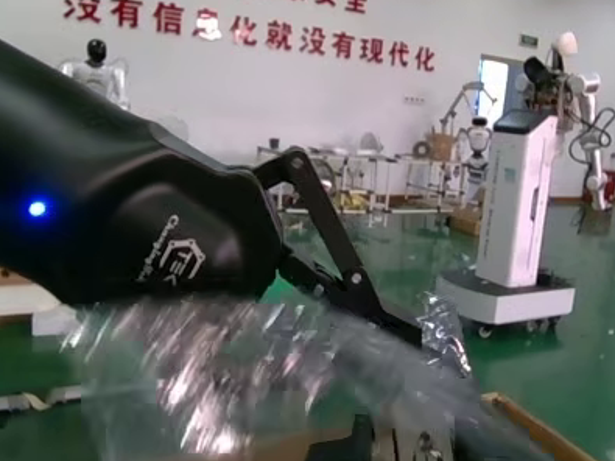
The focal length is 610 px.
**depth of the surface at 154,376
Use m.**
About 0.2 metres.

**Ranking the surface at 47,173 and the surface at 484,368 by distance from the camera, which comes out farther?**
The surface at 484,368.

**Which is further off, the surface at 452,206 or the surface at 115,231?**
The surface at 452,206.

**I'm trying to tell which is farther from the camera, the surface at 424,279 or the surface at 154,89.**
The surface at 154,89.

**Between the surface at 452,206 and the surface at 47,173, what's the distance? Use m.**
About 6.1 metres.

